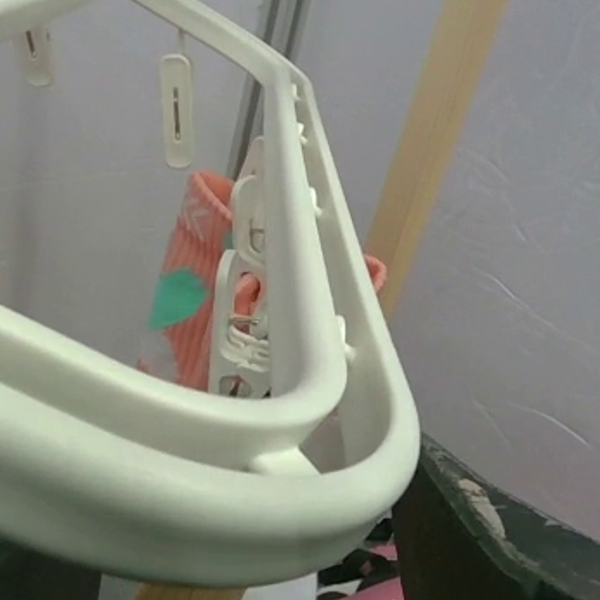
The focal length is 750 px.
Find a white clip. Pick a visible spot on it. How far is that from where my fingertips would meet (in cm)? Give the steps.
Where the fingertips would meet: pixel (250, 445), depth ≈ 14.9 cm
White clip: pixel (179, 130), depth ≈ 35.8 cm
Forward = object depth - fingertip depth = 35.8 - 14.9 = 20.9 cm
Right of the fingertips ≈ -3.6 cm
Down from the fingertips ≈ -12.4 cm
Straight-line distance = √(forward² + right² + down²) = √(20.9² + (-3.6)² + (-12.4)²) = 24.6 cm
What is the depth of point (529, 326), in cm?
57.8
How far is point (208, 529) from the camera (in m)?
0.07
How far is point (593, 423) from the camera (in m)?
0.56
